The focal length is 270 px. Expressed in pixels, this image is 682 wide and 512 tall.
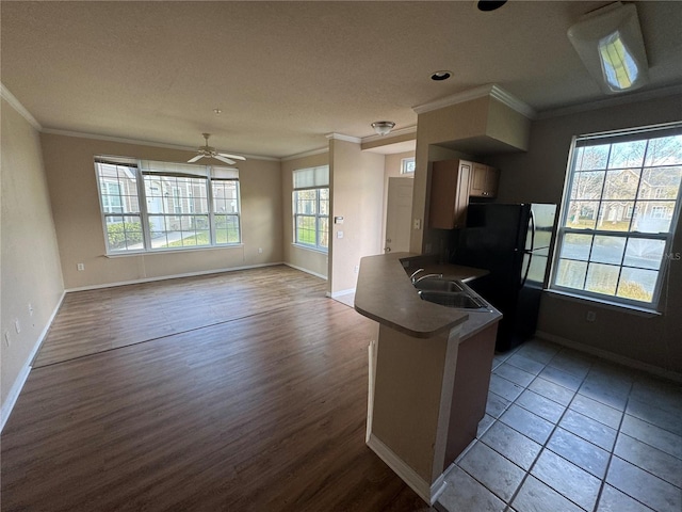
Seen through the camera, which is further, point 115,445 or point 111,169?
point 111,169

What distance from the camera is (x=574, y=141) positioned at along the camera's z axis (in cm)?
295

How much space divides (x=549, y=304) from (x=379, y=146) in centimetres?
317

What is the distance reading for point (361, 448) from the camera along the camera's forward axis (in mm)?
1788

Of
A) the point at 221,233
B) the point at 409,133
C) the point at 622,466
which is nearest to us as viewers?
the point at 622,466

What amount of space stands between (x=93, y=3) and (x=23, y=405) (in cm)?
282

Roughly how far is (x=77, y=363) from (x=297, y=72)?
3424mm

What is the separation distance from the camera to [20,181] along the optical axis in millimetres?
3025

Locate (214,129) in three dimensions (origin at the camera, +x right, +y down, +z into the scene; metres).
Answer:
(-1.89, -1.89, 4.07)

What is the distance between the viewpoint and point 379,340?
1641 millimetres

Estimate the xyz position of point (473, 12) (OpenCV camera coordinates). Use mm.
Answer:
(720, -1321, 1477)

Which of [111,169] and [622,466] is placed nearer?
[622,466]

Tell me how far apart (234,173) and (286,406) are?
5338 mm

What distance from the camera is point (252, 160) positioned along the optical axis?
247 inches

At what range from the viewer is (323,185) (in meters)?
5.59

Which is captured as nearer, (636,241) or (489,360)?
(489,360)

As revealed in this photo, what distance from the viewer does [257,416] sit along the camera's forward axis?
6.73 ft

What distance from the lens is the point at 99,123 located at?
3848 mm

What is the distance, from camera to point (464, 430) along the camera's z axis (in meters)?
1.70

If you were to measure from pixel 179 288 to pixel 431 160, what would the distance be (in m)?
4.74

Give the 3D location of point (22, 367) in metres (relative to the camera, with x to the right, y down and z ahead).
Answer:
(-2.85, 1.00, 2.44)

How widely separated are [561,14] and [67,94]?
4.20 metres

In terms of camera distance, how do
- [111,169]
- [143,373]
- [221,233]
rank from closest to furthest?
[143,373] → [111,169] → [221,233]
